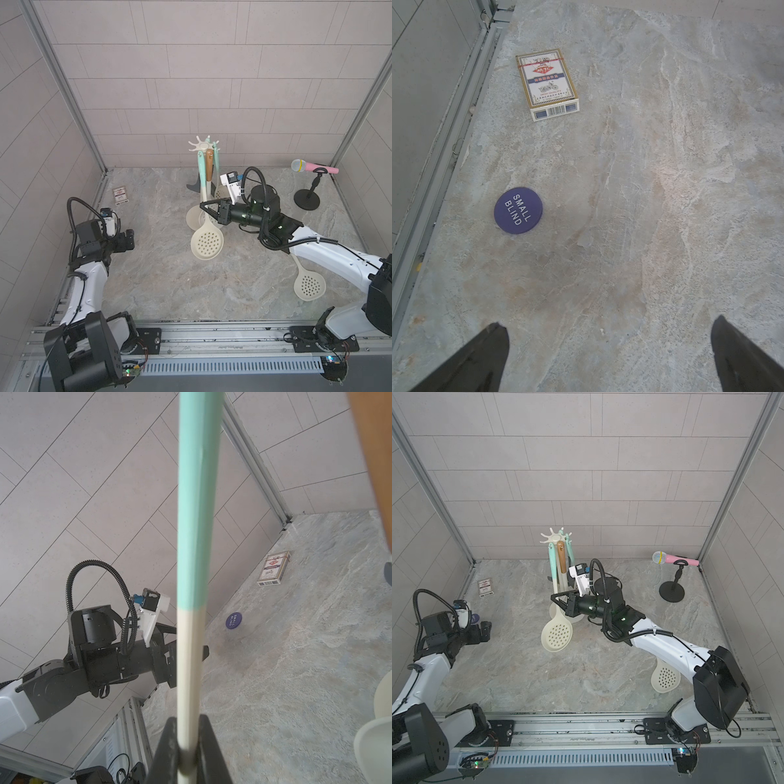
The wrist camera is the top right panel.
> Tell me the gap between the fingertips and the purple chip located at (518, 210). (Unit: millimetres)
164 millimetres
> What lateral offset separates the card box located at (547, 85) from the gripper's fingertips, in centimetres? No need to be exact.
Left by 8 centimetres
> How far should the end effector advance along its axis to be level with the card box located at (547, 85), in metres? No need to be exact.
0.24 metres
